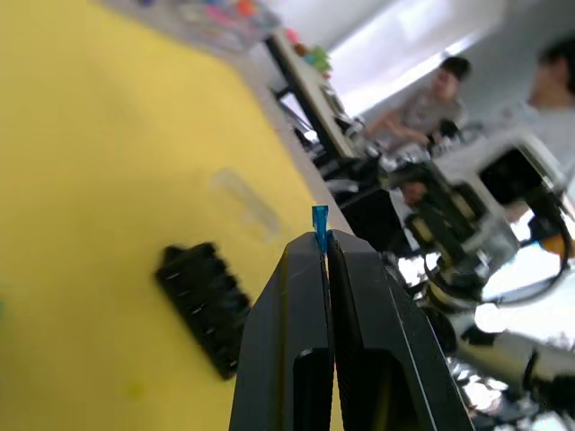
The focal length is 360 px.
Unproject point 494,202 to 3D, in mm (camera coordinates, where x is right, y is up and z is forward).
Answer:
(172, 10, 289)

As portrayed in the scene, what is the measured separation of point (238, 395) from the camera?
0.057 meters

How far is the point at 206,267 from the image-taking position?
0.809ft

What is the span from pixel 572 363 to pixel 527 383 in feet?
0.166

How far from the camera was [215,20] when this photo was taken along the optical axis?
59.8cm

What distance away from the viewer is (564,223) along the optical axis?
0.274 meters

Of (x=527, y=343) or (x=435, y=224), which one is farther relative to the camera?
(x=527, y=343)

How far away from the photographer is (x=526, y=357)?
404mm

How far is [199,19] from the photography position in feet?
1.887

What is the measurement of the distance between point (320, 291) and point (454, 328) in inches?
17.70

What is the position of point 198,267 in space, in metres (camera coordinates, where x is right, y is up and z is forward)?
(-0.061, -0.036, 0.244)

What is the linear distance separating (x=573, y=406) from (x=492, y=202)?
23.2 centimetres

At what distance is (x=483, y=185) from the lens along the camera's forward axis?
0.292 meters

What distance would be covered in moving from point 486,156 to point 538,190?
0.045 m

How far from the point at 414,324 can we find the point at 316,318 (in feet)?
0.059

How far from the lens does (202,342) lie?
246 millimetres

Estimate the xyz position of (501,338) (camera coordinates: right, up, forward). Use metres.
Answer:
(0.268, -0.154, 0.435)

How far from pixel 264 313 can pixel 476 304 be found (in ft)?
1.499

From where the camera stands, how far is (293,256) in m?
0.078
